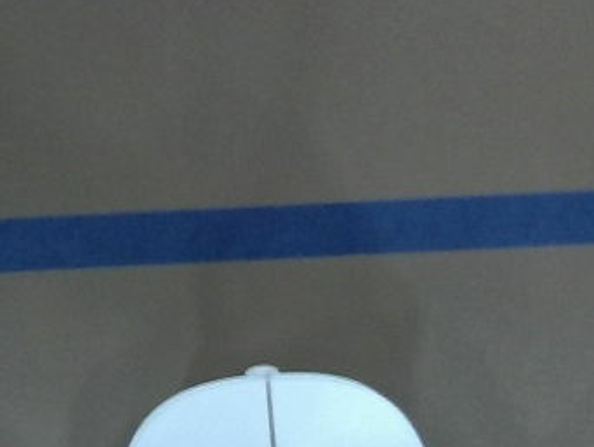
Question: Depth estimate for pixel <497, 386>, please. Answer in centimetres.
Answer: It's roughly 16.2 centimetres from the lens.

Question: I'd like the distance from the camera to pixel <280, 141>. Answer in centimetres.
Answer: I'd estimate 14.7 centimetres.

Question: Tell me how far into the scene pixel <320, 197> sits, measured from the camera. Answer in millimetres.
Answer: Somewhere near 150 millimetres.

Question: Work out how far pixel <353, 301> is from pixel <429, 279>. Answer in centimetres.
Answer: 1.5 centimetres

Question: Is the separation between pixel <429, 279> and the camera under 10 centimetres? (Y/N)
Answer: N

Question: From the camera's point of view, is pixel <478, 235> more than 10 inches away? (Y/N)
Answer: N

